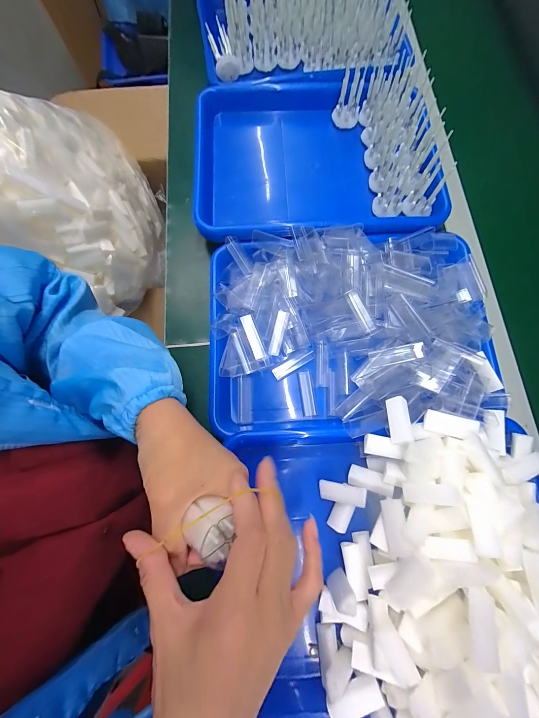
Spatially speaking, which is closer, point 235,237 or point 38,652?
point 38,652

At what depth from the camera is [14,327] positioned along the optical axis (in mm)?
224

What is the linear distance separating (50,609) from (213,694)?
12.1 centimetres

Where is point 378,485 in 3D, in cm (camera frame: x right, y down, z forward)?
(11.3, 12.9, 27.6)

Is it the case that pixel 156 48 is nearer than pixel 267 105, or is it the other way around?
pixel 267 105

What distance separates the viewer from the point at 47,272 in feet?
0.925

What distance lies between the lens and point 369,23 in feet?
1.407

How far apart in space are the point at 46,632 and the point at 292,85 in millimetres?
655

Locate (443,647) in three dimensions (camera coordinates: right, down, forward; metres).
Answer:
(0.137, 0.226, 0.210)

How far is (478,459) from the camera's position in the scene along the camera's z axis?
0.248 metres

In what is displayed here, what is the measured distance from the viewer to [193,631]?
162 mm

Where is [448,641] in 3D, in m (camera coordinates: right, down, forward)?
(0.143, 0.224, 0.212)

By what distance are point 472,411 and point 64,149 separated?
2.232 feet

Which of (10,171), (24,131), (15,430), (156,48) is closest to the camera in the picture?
(15,430)

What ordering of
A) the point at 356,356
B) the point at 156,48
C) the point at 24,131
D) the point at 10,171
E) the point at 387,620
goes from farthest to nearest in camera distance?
1. the point at 156,48
2. the point at 24,131
3. the point at 10,171
4. the point at 356,356
5. the point at 387,620

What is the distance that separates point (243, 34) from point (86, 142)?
32.1 cm

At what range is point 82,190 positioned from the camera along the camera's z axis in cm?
45.9

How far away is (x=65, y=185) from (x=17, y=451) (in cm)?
43.0

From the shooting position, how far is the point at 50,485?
0.200m

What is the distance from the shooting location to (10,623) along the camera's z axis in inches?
6.75

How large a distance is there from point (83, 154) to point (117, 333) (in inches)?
17.16

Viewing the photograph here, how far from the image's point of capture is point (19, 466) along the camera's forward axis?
0.185m

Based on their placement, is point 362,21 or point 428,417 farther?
point 362,21
